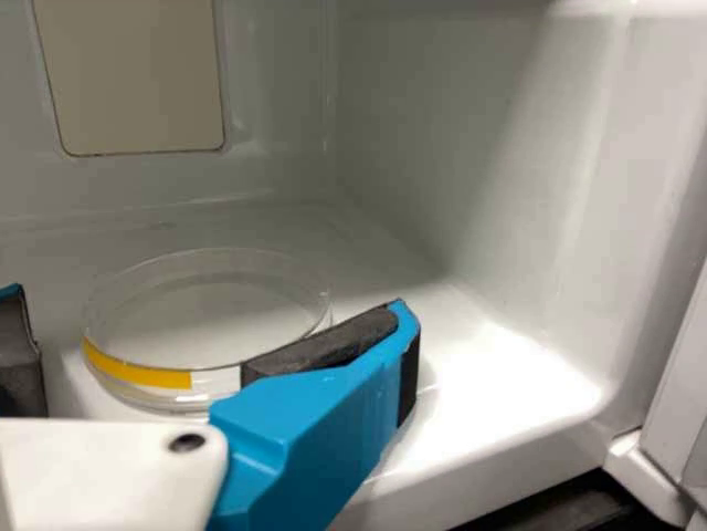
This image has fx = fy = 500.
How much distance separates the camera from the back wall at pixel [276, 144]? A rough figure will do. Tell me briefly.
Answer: Close to 15 inches.
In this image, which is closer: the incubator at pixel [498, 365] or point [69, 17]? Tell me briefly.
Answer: The incubator at pixel [498, 365] is nearer.
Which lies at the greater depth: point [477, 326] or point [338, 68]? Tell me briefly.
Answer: Point [338, 68], I'd say.
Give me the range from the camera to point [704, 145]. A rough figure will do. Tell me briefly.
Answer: It's about 6 inches away.
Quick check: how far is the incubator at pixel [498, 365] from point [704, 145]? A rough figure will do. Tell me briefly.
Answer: Roughly 4 inches.
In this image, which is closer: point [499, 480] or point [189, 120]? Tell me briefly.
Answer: That's point [499, 480].
